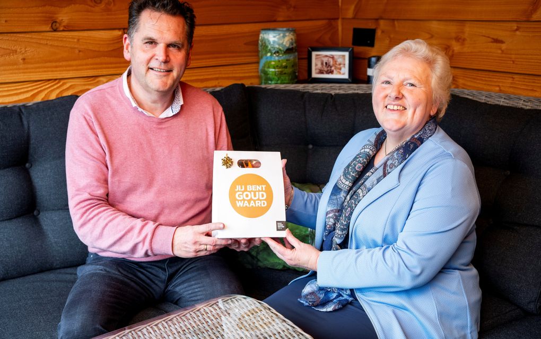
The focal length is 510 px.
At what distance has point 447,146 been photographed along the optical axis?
1.50 metres

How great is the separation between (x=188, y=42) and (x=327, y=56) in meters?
1.13

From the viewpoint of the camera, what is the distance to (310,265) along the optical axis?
1537 millimetres

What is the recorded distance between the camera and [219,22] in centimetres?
259

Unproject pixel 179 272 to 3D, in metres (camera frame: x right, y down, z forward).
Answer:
(-0.32, 0.37, 1.80)

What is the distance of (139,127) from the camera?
1772mm

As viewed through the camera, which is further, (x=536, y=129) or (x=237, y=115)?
(x=237, y=115)

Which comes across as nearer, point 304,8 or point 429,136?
point 429,136

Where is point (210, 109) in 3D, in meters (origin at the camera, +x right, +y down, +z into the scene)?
(-0.23, -0.23, 1.93)

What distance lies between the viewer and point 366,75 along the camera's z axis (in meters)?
2.93

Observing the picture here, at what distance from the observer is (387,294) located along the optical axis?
1.46 m

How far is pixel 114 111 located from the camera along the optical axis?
176 centimetres

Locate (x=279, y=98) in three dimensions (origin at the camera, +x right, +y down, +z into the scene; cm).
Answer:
(4, -32, 229)

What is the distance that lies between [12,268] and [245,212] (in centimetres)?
96

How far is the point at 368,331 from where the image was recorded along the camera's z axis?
4.71 feet

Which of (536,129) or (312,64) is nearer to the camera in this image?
(536,129)

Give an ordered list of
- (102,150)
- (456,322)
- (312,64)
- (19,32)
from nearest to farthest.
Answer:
1. (456,322)
2. (102,150)
3. (19,32)
4. (312,64)

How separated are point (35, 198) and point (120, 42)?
2.75 feet

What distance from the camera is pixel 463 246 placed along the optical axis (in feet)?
4.89

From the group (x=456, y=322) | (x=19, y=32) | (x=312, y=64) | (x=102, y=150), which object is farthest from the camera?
(x=312, y=64)

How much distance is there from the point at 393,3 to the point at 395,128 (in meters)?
1.44

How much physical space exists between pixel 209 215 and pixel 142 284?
1.15ft

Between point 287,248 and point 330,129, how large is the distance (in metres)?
0.76
